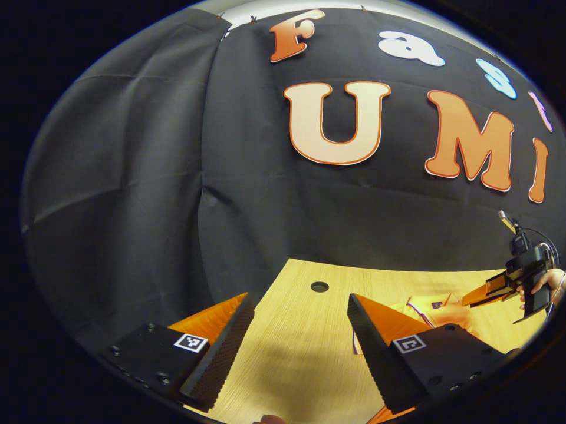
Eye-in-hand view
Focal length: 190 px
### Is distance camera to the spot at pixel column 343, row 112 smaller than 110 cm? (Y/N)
Y

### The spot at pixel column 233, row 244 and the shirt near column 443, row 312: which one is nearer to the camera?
The shirt near column 443, row 312, I think.

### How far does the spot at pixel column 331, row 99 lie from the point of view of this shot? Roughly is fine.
About 47 cm.

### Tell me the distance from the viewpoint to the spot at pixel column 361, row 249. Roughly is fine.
Somewhere near 61 cm.

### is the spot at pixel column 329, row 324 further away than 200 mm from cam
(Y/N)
Y

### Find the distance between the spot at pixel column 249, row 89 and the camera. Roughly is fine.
Looks like 53 cm.

